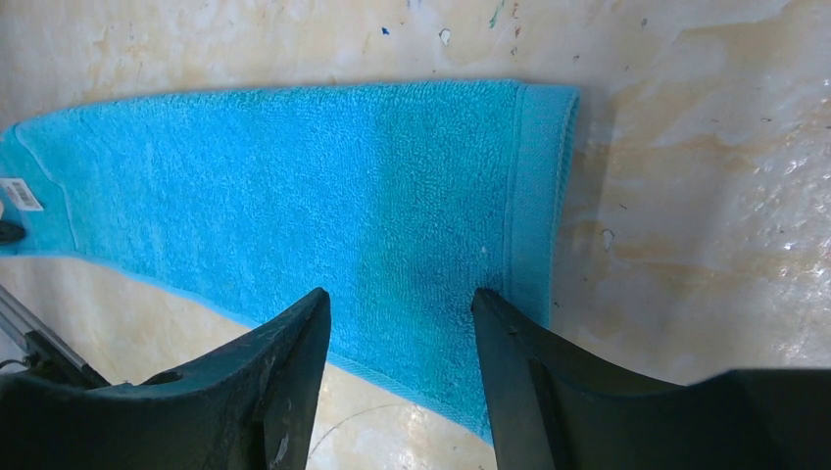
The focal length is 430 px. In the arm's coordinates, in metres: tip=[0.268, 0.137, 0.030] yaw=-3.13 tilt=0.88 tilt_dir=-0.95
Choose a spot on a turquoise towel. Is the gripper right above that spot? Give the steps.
Turquoise towel: pixel (373, 191)
Where the gripper would land: (426, 286)
Offset right in the picture ≈ -0.023 m
Offset up in the picture ≈ 0.034 m
Picture right, in the arm's axes = (cos(yaw), sin(yaw)) = (cos(-3.13), sin(-3.13)) = (-1.000, -0.012)
Picture up, in the arm's axes = (-sin(yaw), cos(yaw)) = (0.012, -1.000)
Move = offset right · picture right + offset up · picture up = -0.023 · (-1.000, -0.012) + 0.034 · (0.012, -1.000) = (0.023, -0.034) m
Target = tip + move = (0.268, 0.137) + (0.023, -0.034) = (0.291, 0.103) m
Distance to move = √(0.023² + (-0.034)²) = 0.041 m
Lined up (within 0.02 m)? 0.041 ≥ 0.02, so no
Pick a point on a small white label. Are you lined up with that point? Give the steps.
Small white label: pixel (16, 186)
Where the gripper would land: (426, 286)
Offset right in the picture ≈ -0.425 m
Offset up in the picture ≈ 0.019 m
Picture right, in the arm's axes = (cos(yaw), sin(yaw)) = (cos(-3.13), sin(-3.13)) = (-1.000, -0.012)
Picture up, in the arm's axes = (-sin(yaw), cos(yaw)) = (0.012, -1.000)
Move = offset right · picture right + offset up · picture up = -0.425 · (-1.000, -0.012) + 0.019 · (0.012, -1.000) = (0.425, -0.014) m
Target = tip + move = (0.268, 0.137) + (0.425, -0.014) = (0.693, 0.123) m
Distance to move = √(0.425² + (-0.014)²) = 0.425 m
Lined up (within 0.02 m)? 0.425 ≥ 0.02, so no
